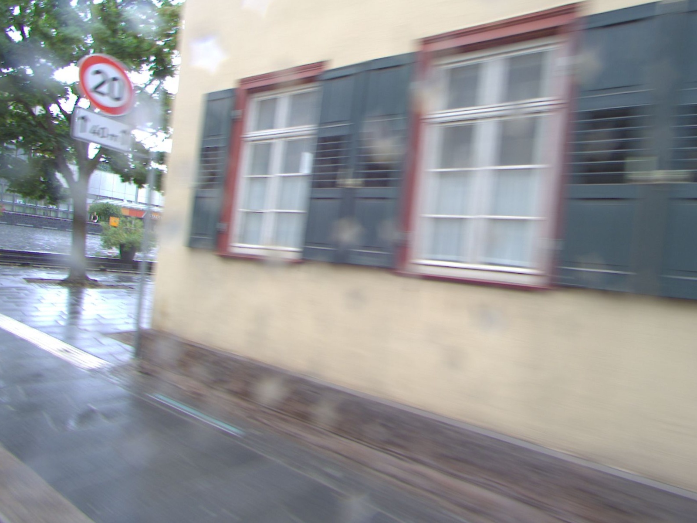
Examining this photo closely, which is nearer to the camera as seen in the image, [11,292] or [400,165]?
[400,165]

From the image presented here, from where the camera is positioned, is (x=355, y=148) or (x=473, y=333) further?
(x=355, y=148)

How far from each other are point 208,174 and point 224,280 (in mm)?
1008

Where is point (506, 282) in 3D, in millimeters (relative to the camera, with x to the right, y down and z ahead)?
(1008, 129, 2686)

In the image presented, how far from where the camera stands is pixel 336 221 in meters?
3.31

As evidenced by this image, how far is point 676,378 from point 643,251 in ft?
2.07

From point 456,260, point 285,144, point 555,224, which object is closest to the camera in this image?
point 555,224

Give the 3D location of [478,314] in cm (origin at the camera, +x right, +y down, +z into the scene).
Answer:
(83, 33, 268)

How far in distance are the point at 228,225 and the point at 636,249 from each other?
3305mm

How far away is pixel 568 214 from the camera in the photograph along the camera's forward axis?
235cm

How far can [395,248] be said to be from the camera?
9.99 ft

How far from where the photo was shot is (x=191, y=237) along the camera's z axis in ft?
14.3

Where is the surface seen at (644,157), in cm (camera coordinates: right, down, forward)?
(153, -52, 215)

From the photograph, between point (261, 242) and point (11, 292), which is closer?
point (261, 242)

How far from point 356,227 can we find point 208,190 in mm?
1831

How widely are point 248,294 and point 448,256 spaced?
187 cm

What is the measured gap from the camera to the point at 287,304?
11.8 ft

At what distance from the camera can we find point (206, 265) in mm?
4235

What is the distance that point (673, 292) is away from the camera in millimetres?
2045

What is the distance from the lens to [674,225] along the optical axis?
2057 millimetres

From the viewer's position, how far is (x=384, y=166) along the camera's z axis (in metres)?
3.08

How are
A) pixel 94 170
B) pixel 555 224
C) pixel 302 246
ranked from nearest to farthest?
1. pixel 555 224
2. pixel 302 246
3. pixel 94 170

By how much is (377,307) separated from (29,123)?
1249 centimetres
